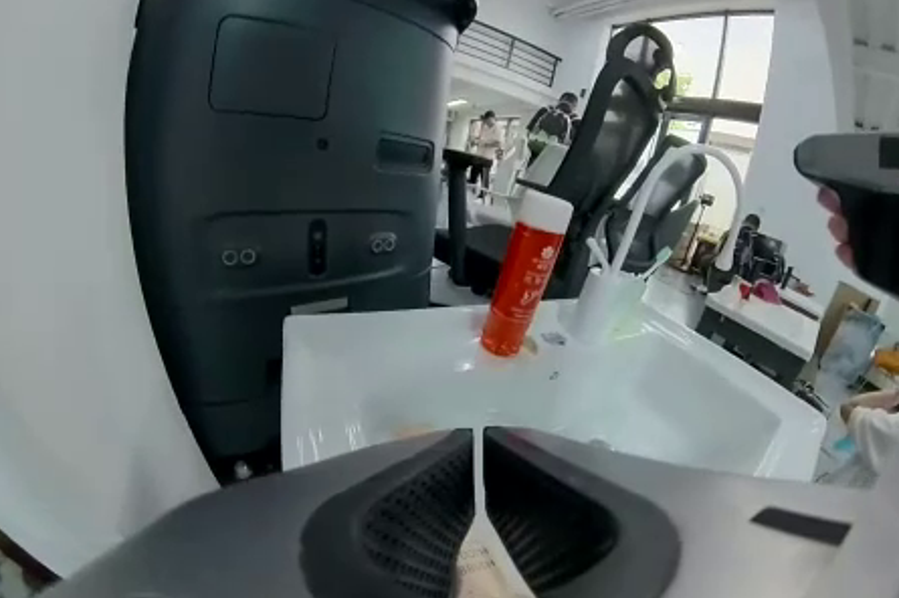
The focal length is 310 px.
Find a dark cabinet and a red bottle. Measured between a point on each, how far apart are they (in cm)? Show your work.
Dark cabinet: pixel (304, 148), depth: about 36.8 cm
Red bottle: pixel (528, 281), depth: about 35.0 cm
Offset across the image: about 34.7 cm
Depth offset = 36.8 - 35.0 = 1.8 cm
Distance = sqrt(offset across the image^2 + depth offset^2) = sqrt(34.7^2 + 1.8^2) = 34.7 cm
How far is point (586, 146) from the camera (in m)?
0.621
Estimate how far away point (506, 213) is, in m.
1.635
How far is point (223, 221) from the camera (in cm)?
33.6
